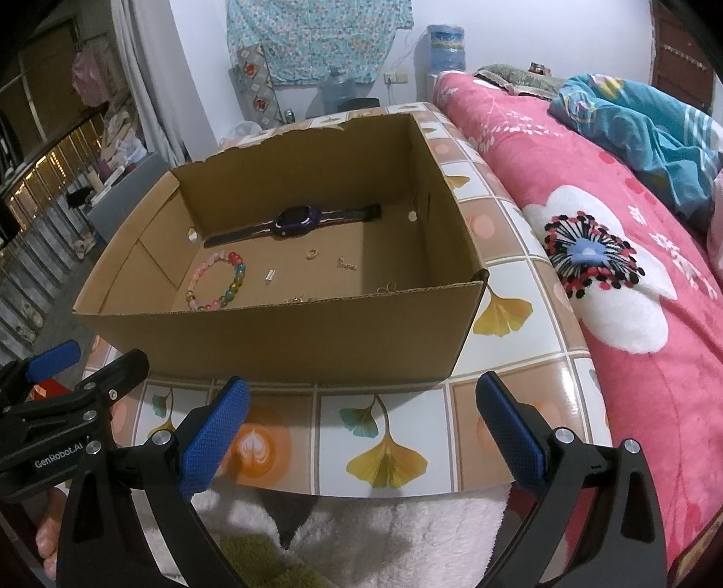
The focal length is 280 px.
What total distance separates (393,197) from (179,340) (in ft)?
0.87

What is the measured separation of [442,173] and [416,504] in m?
0.21

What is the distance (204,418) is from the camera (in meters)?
0.07

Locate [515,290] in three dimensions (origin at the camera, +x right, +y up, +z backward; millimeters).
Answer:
(128, 4, -211)

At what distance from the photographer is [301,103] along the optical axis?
1774 millimetres

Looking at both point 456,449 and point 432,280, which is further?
point 432,280

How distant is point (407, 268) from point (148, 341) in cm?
22.5

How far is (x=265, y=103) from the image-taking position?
163.6 centimetres

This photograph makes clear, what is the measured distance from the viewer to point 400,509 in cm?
15.2

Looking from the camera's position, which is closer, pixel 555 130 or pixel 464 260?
pixel 464 260

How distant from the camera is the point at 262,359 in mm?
165

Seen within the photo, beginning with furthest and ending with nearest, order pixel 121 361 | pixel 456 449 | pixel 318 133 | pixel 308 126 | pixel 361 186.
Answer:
1. pixel 308 126
2. pixel 361 186
3. pixel 318 133
4. pixel 456 449
5. pixel 121 361

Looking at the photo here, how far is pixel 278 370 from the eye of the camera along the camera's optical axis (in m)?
0.18

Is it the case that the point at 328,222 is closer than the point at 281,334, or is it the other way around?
the point at 281,334

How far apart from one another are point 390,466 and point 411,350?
0.09 metres

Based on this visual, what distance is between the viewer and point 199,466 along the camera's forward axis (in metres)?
0.06

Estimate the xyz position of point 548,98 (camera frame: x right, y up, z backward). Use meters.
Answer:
(0.534, 0.563, -0.526)

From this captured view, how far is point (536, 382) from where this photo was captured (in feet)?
0.54

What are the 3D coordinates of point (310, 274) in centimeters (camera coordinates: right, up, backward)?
(-5.0, 2.0, -27.3)

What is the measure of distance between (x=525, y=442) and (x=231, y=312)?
125mm

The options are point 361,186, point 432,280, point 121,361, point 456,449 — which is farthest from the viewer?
point 361,186

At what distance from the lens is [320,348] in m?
0.15

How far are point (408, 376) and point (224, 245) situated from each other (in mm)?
280
